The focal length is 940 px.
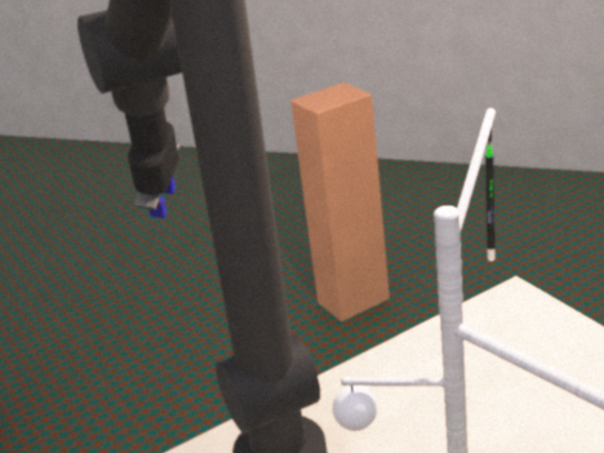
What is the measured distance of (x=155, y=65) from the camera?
0.923m

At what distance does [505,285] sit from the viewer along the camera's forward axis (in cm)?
124.8

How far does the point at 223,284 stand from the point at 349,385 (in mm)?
156

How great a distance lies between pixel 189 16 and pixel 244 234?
0.197 m

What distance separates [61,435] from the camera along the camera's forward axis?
2.443 m

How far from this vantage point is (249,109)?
77.0cm

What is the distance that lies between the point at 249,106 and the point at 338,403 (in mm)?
262

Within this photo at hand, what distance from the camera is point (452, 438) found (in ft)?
2.728

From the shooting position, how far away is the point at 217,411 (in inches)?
96.40

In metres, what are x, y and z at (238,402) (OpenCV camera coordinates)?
(-0.062, 0.170, 0.909)

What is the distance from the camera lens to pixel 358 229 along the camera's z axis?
2.622m

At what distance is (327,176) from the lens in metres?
2.493

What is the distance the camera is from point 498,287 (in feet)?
4.093

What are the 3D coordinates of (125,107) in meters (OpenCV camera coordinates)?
(-0.179, -0.121, 0.973)

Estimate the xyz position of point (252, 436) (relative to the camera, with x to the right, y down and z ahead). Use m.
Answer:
(-0.051, 0.216, 0.961)
